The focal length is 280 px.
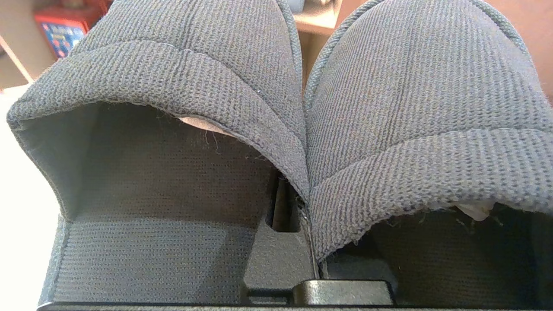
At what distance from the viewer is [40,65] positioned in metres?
0.794
